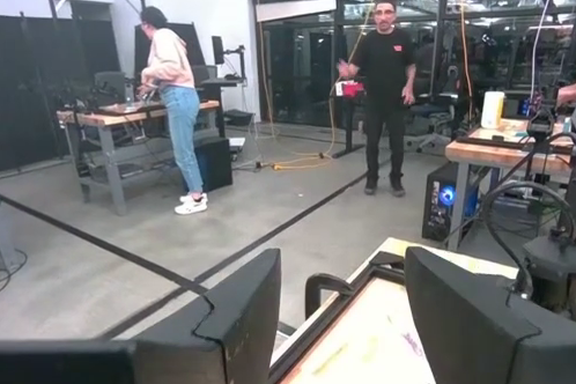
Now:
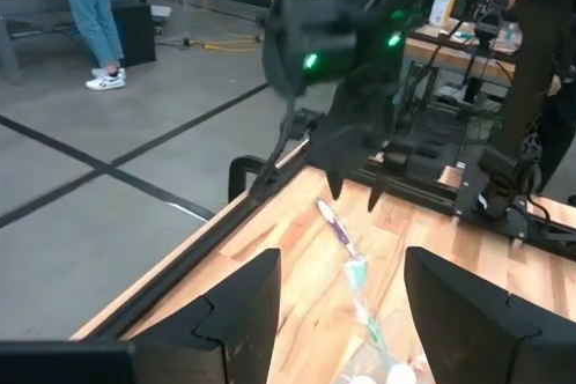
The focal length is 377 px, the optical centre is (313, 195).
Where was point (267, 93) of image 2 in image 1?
[333, 204]
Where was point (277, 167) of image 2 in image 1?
[348, 282]
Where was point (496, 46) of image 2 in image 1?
[555, 141]
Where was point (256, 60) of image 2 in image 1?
[320, 174]
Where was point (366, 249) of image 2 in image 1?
hidden
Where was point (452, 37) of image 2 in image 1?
[507, 137]
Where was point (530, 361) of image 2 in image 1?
on the gripper
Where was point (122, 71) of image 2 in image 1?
[204, 196]
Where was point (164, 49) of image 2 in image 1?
[239, 173]
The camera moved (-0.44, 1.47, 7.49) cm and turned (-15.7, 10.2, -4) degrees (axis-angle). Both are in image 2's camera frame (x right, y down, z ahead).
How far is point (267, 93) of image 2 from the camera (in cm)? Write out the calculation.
Match in image 1: (333, 204)
Lens distortion: small
Corrected for the turn = (333, 204) rotated by (15.7, -10.2, 4) degrees = (268, 97)
Disparity in y = 97 - 93 = 4 px, too small to triangulate
Estimated depth ≈ 336.7 cm
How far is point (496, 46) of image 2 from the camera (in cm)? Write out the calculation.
Match in image 1: (555, 141)
Lens distortion: small
Corrected for the turn = (555, 141) rotated by (15.7, -10.2, 4) degrees = (488, 54)
Disparity in x = 488 - 496 = -8 px, too small to triangulate
Estimated depth ≈ 175.0 cm
